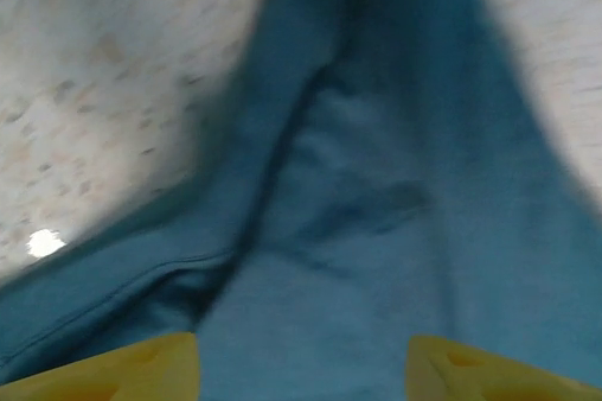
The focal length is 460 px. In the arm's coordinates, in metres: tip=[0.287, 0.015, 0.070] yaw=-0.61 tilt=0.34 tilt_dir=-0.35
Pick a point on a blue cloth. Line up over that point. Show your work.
Blue cloth: at (388, 201)
Spot straight below the gripper: (240, 229)
Error right in the picture: about 0.050 m
Error up in the picture: about 0.003 m
Picture right, in the arm's axes = (cos(yaw), sin(yaw)) = (cos(-0.61), sin(-0.61)) = (0.820, -0.573)
Picture up, in the arm's axes = (-sin(yaw), cos(yaw)) = (0.573, 0.820)
Move = error right * picture right + error up * picture up = 0.050 * (0.820, -0.573) + 0.003 * (0.573, 0.820) = (0.043, -0.026) m
Target = tip + move = (0.287, 0.015) + (0.043, -0.026) = (0.330, -0.011) m
Distance to move = sqrt(0.043^2 + (-0.026)^2) = 0.050 m
Lined up before moving (within 0.02 m)? 0.050 >= 0.02, so no
